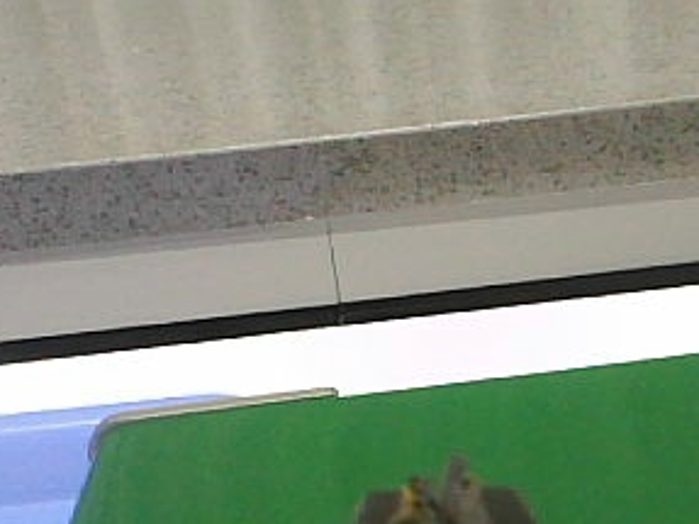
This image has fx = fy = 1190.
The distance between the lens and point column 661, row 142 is 0.542 meters.
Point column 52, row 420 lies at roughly 0.469 meters from the camera.
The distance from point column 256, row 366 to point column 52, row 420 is 0.110 meters.
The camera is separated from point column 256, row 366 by 0.552 meters.
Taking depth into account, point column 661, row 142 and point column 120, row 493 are 0.308 meters apart.
